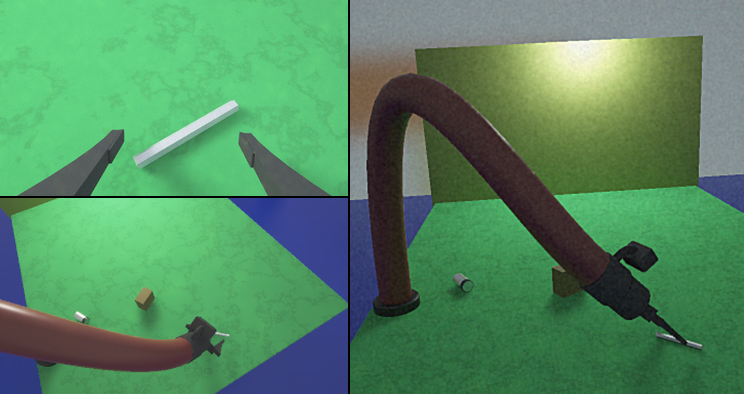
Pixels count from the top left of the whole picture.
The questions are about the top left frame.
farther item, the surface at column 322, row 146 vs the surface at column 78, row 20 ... the surface at column 78, row 20
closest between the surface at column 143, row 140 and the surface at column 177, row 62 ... the surface at column 143, row 140
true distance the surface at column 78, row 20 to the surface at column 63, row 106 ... 8.3 cm
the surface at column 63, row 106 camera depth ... 16.0 cm
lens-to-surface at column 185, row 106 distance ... 16.4 cm
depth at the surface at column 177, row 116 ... 16.0 cm
